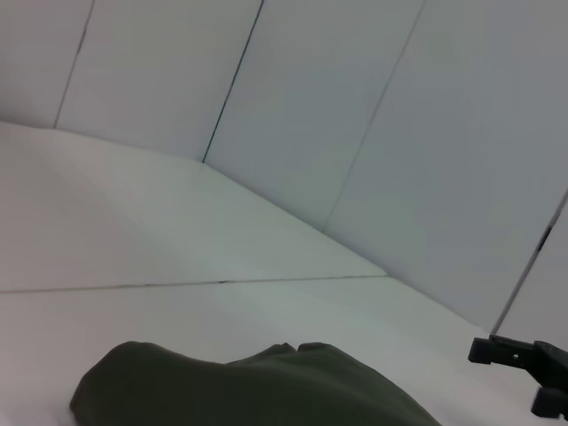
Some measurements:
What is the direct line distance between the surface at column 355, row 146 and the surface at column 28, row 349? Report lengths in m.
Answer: 0.756 m
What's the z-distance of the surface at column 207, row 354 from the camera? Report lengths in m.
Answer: 0.454 m
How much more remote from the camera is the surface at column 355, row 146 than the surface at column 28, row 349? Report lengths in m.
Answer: 0.651 m
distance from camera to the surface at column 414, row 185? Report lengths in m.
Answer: 0.954 m
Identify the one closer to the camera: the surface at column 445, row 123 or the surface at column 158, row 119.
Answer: the surface at column 445, row 123
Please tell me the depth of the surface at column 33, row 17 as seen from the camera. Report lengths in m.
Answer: 0.862 m
